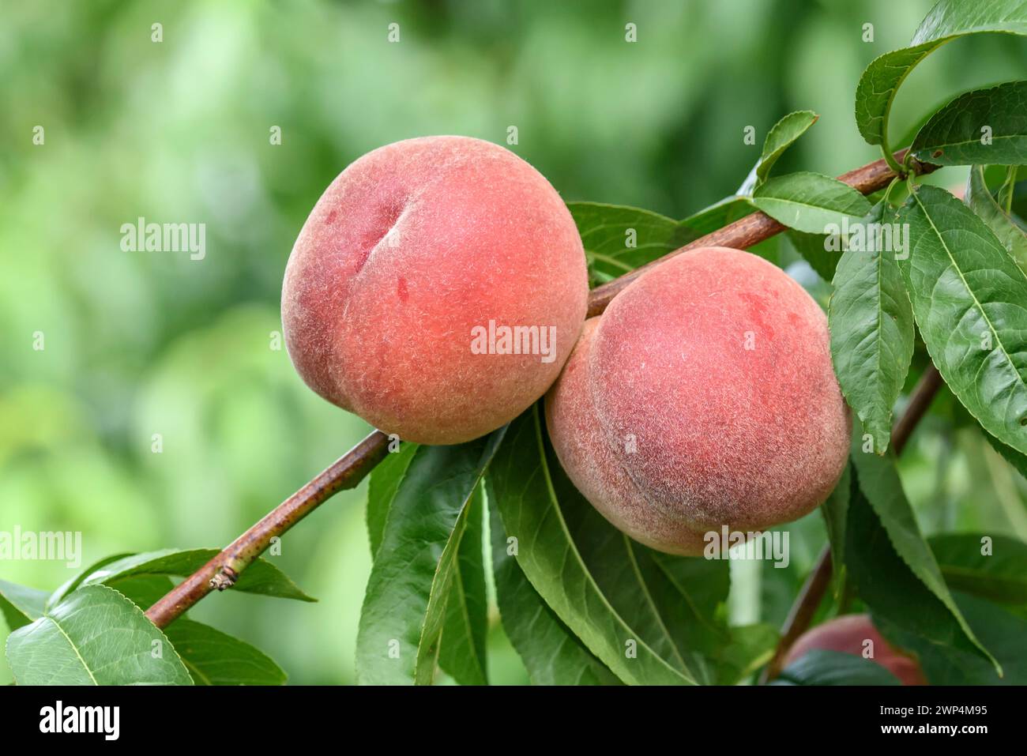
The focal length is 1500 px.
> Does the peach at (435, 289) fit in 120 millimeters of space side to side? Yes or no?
yes
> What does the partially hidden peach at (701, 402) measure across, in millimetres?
70
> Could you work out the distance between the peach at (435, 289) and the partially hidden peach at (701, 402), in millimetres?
66
